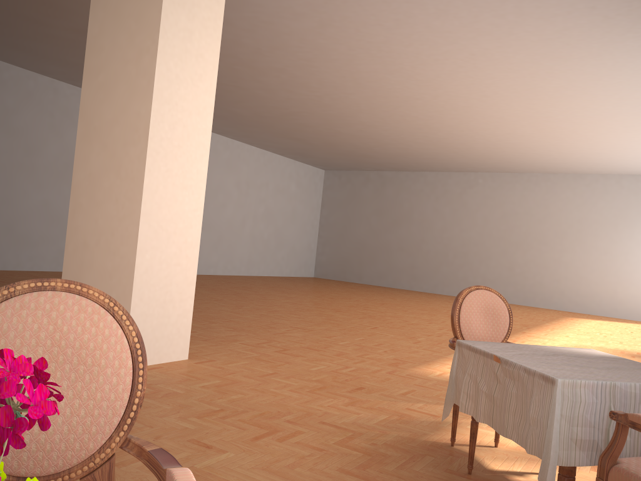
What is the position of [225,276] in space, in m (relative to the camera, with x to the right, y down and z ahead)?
(-2.74, 0.84, 15.93)

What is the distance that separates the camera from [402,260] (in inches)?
742

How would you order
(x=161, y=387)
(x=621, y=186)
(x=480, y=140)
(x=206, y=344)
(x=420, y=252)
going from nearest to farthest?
(x=161, y=387), (x=206, y=344), (x=480, y=140), (x=621, y=186), (x=420, y=252)

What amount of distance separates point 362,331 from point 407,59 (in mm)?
4071

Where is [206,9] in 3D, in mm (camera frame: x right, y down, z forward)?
(-938, -1959, 4581)

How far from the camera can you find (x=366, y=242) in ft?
64.3

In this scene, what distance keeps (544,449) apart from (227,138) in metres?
15.0

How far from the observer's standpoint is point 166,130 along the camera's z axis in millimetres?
4332

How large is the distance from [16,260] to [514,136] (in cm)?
1087

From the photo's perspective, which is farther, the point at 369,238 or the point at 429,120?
the point at 369,238

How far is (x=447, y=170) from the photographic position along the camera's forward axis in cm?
1790

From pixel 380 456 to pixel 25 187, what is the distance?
10.6m

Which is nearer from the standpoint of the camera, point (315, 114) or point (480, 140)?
point (315, 114)

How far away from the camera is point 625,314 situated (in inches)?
601

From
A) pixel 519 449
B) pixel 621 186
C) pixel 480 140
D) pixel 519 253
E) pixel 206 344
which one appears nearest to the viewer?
pixel 519 449

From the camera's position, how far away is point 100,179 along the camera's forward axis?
14.6 feet

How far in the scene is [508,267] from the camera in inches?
668

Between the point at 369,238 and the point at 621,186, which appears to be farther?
the point at 369,238

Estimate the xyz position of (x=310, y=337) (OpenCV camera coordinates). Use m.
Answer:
(-0.12, 1.07, 6.55)

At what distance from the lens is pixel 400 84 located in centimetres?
953

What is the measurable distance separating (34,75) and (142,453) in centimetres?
1201

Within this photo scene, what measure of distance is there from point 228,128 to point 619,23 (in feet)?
33.4

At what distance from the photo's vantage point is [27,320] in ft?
3.54
